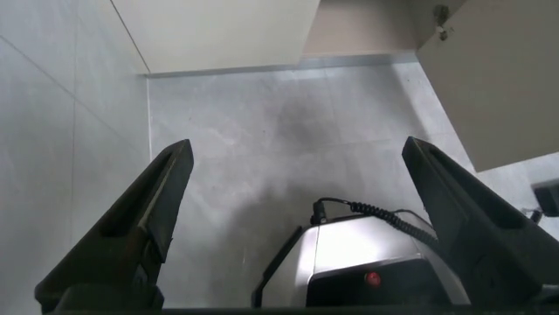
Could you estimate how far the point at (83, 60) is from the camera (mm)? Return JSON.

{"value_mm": 468}

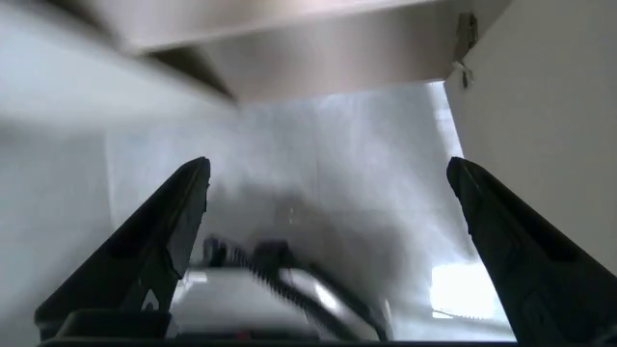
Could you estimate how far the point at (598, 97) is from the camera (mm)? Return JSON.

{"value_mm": 229}

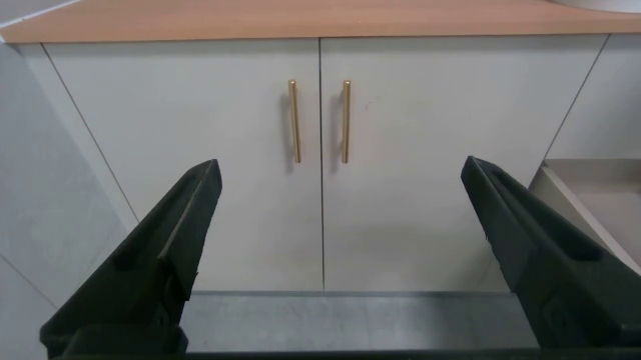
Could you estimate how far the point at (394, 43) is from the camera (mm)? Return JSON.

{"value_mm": 457}

